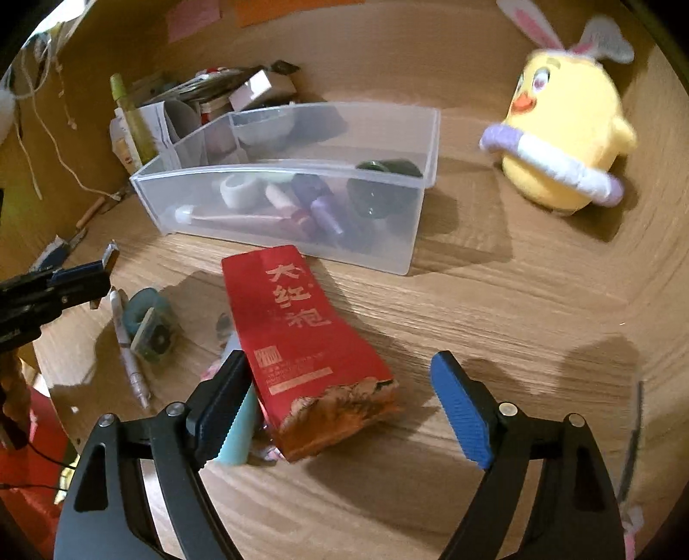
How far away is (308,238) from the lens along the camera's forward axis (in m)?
0.178

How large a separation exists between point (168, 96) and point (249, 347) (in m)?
0.394

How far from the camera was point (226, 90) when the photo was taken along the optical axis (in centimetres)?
28.6

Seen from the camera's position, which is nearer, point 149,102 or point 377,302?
point 377,302

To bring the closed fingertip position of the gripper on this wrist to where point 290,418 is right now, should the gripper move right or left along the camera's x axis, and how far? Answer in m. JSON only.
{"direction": "left", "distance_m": 0.019}

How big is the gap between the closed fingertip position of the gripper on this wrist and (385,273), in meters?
0.072

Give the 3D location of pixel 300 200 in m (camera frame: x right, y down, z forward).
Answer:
(-0.023, -0.051, 0.151)

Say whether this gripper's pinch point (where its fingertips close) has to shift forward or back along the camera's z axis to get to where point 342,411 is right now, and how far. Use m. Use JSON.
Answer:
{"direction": "back", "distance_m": 0.032}

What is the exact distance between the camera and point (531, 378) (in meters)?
0.118

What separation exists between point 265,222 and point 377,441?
0.509 ft

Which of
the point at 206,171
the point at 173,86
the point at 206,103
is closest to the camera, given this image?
the point at 206,171

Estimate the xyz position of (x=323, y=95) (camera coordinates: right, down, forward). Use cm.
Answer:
(-2.4, -28.7, 32.7)

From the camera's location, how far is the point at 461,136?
0.304 m

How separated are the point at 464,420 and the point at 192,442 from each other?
85mm

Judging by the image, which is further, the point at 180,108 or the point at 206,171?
the point at 180,108

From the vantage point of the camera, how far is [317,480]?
0.331ft

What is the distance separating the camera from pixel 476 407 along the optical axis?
70 millimetres

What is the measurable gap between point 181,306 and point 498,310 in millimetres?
224

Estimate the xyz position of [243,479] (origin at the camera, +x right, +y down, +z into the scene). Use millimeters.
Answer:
(-49, 97, 101)

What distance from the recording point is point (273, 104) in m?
0.312

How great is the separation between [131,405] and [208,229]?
0.522 feet

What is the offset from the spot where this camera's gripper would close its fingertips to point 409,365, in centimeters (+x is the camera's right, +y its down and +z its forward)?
(3.7, 0.6, 0.6)

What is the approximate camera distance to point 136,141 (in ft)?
0.903

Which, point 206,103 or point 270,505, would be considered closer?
point 270,505

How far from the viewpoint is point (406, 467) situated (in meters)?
0.101

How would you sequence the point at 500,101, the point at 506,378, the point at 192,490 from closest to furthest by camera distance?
the point at 192,490 < the point at 506,378 < the point at 500,101

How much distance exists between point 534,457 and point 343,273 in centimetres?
15.4
